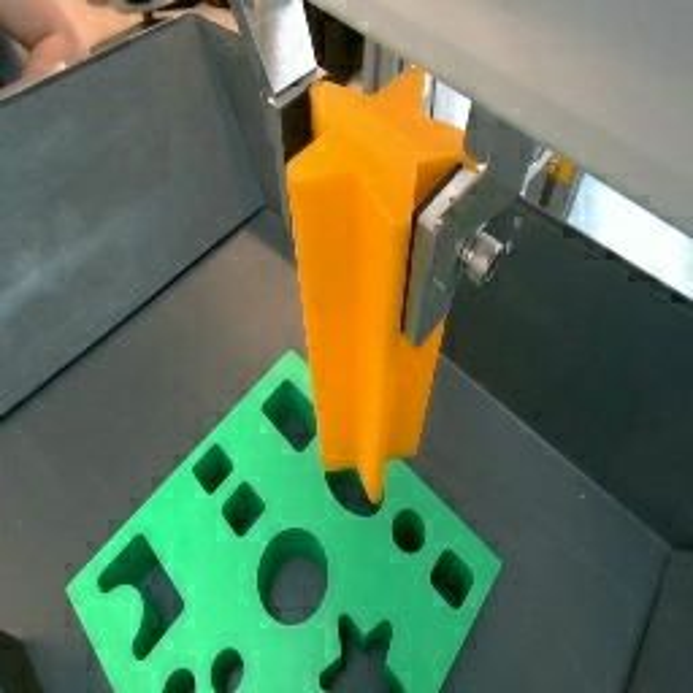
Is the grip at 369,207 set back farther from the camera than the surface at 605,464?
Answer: no
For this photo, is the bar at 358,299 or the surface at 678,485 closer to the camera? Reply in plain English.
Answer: It's the bar at 358,299.
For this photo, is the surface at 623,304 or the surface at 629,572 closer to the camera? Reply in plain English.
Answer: Closer: the surface at 623,304
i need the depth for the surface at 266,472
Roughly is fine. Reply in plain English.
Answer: I'd estimate 343 mm.
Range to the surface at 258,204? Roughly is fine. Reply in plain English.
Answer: Its depth is about 577 mm.
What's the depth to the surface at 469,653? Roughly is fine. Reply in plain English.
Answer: It's about 326 mm away.
